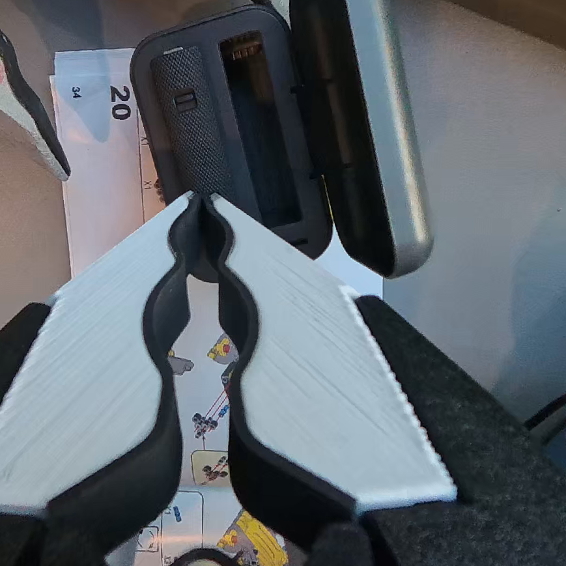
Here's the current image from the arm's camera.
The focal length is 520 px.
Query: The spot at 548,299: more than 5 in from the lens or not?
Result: yep
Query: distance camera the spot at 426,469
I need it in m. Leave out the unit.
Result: 0.073
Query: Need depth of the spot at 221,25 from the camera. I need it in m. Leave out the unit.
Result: 0.143
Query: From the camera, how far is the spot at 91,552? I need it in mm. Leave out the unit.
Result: 57
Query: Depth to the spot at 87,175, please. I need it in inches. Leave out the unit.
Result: 7.8
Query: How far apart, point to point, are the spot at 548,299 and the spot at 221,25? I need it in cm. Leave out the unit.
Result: 16.3
